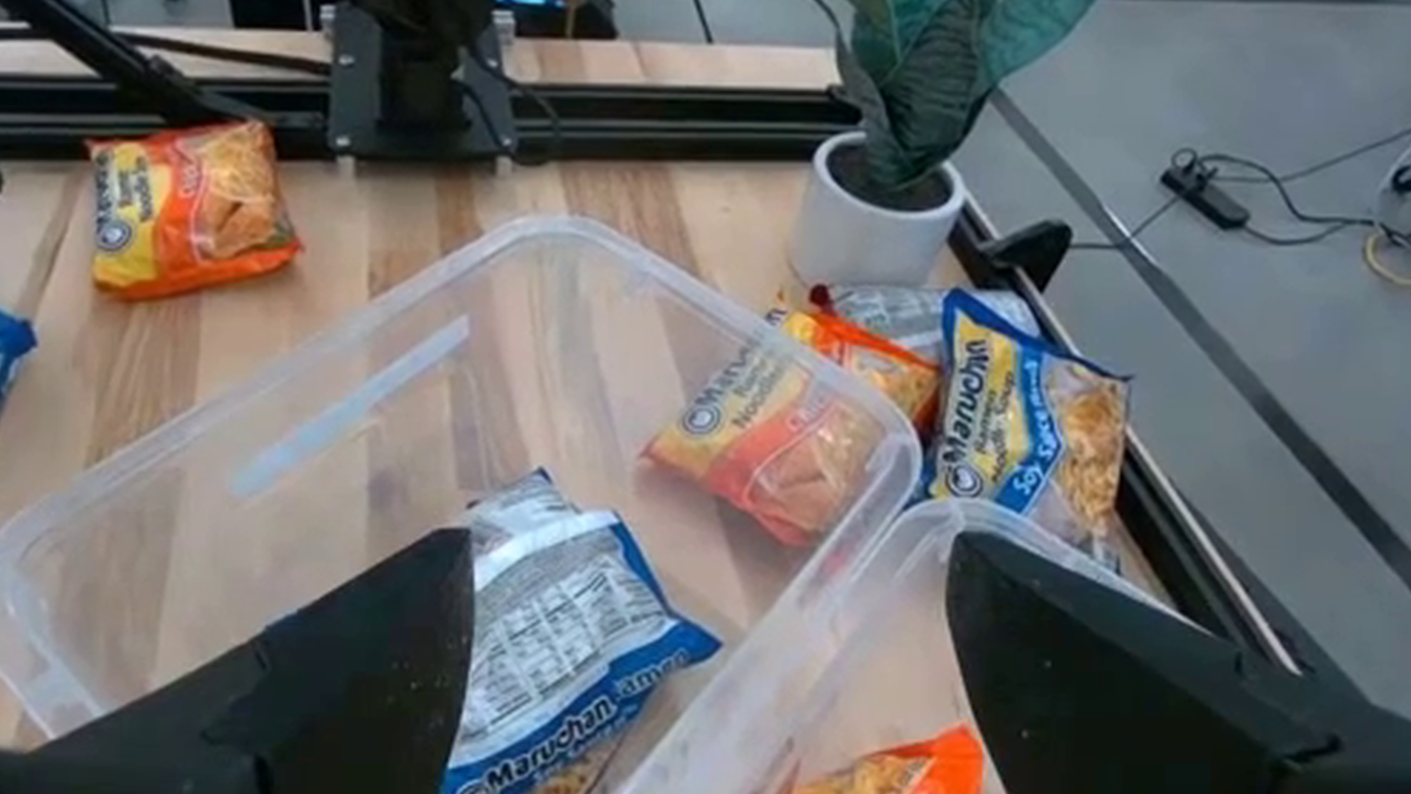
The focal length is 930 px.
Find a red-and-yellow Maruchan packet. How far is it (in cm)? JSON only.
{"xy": [195, 232], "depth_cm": 52.4}
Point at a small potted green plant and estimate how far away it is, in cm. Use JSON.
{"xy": [949, 27], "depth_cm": 47.2}
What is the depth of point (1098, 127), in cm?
271.4
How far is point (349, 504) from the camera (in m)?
0.456
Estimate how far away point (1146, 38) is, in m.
3.199
